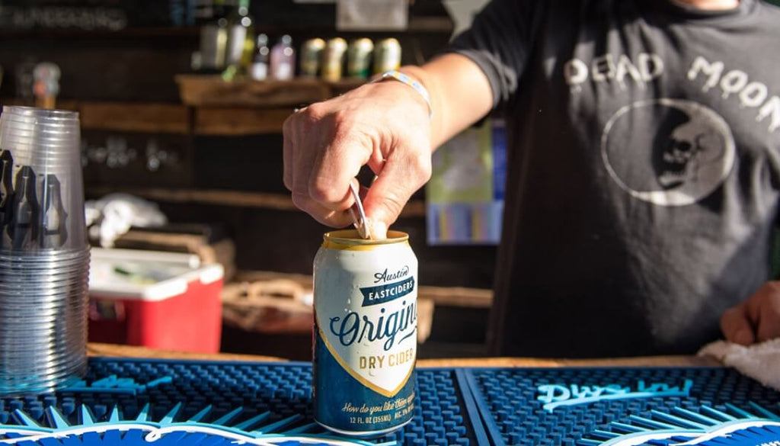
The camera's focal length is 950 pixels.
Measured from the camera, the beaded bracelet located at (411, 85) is 0.729 m away.
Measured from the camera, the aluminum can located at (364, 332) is 0.597 m away.
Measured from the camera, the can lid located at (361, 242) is 0.597 m away.
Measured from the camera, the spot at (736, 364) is 0.719 m away.
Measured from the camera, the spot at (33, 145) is 0.642 m away.
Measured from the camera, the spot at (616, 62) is 0.869 m away.
